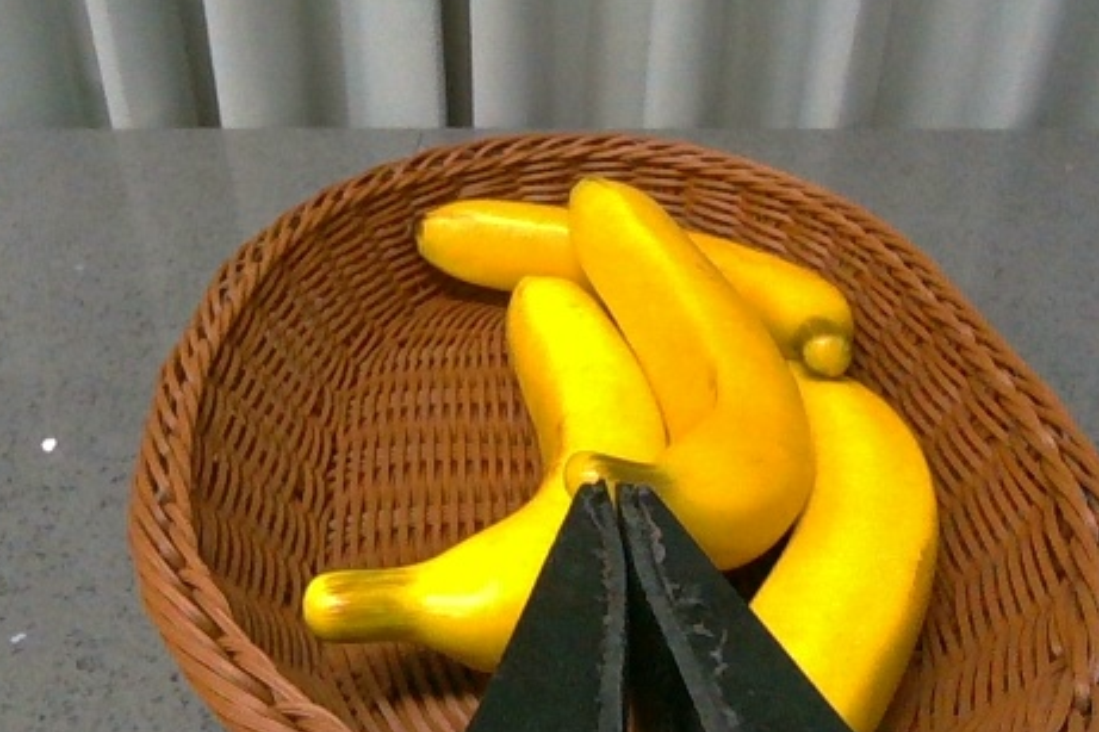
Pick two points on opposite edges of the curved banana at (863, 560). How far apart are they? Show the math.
Physical size ≈ 3.8 cm
Edges: (787, 545), (932, 574)
Size in pixels = √((932 - 787)² + (574 - 545)²) = 148 px
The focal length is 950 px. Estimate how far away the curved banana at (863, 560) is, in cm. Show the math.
Distance from the camera = focal length × physical size / size in pixels = 950 × 3.8 / 148 = 24.4 cm
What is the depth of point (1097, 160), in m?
0.605
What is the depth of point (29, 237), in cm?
50.7
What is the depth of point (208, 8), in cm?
62.2
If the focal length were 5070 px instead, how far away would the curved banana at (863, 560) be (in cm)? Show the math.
Distance from the camera = focal length × physical size / size in pixels = 5070 × 3.8 / 148 = 130.2 cm
